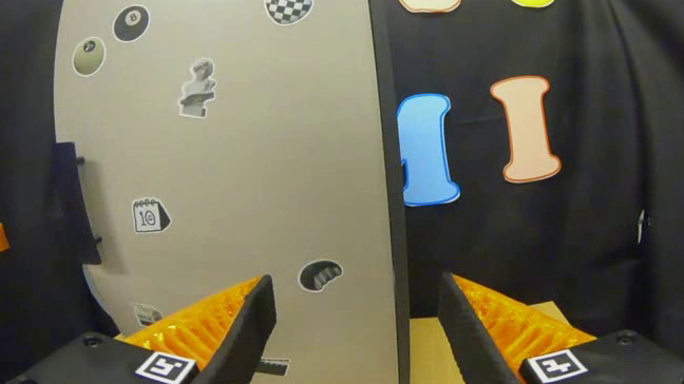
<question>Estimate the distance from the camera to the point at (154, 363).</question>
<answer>The point at (154, 363) sits about 0.072m away.</answer>
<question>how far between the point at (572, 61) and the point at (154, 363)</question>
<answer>Straight line: 1.068m.</answer>
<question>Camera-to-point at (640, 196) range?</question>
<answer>It's 0.649m away.</answer>
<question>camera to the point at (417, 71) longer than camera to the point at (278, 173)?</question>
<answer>yes</answer>
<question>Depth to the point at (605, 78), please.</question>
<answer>About 0.678m from the camera.</answer>
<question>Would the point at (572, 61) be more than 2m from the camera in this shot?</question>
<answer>no</answer>
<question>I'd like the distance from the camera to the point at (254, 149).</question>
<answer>Estimated at 0.314m.</answer>
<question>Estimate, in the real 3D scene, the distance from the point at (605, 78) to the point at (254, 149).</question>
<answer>Close to 0.943m.</answer>
